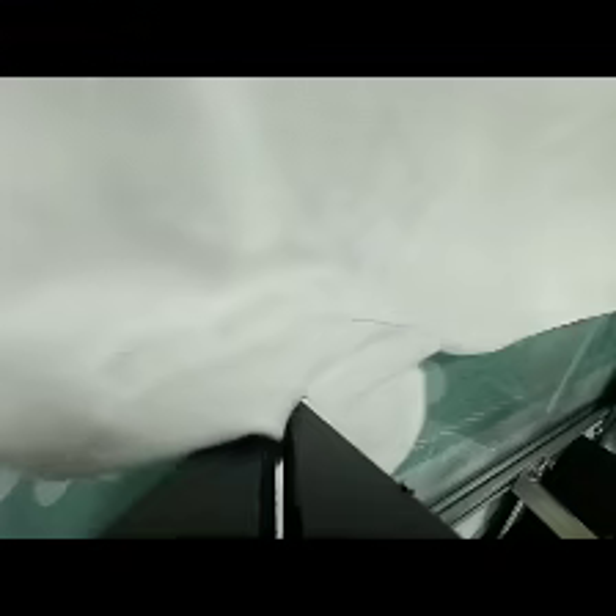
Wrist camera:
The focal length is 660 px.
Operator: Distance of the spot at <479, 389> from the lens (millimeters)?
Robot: The depth is 389 mm.
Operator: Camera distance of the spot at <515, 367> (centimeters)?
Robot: It's roughly 41.9 cm from the lens.
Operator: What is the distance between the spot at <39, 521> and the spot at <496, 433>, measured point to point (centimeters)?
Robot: It comes to 34.4 cm.
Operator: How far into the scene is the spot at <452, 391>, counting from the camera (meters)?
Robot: Looks like 0.360 m.
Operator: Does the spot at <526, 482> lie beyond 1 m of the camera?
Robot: No.
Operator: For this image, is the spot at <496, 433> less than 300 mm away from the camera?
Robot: No.
